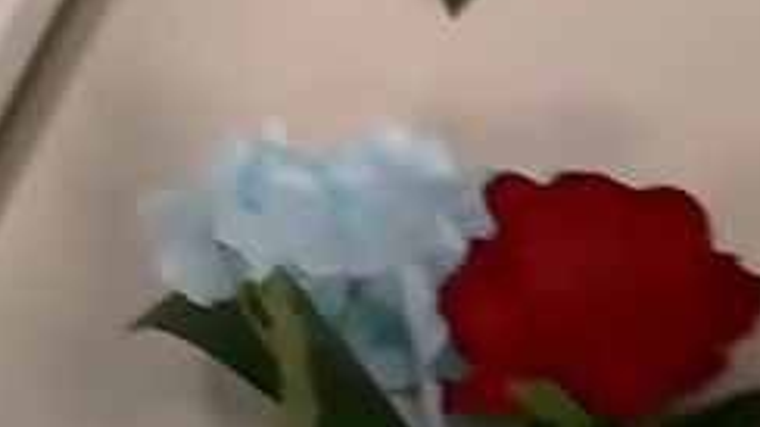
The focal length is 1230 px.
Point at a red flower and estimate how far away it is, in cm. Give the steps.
Pixel: (608, 297)
Opposite edges: (598, 415), (609, 178)
Apparent size = √((609 − 598)² + (415 − 178)²) = 237 px
Actual size ≈ 6.1 cm
Depth = focal length × actual size ÷ apparent size = 1230 × 6.1 ÷ 237 = 31.7 cm
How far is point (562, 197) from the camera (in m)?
0.317
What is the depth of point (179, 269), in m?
0.412
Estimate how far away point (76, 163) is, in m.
0.630
